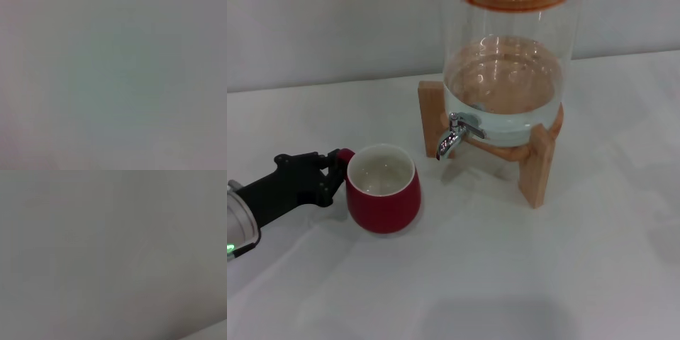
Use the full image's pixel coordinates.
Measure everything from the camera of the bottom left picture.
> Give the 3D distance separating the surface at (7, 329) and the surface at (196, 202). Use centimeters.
20.2 cm
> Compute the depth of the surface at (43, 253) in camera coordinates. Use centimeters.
38.8 cm
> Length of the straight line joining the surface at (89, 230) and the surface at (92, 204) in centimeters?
2.0 cm
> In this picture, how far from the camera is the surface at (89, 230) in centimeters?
40.8 cm
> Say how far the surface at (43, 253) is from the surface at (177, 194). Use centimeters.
13.7 cm
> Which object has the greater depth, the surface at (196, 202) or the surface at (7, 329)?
The surface at (196, 202)
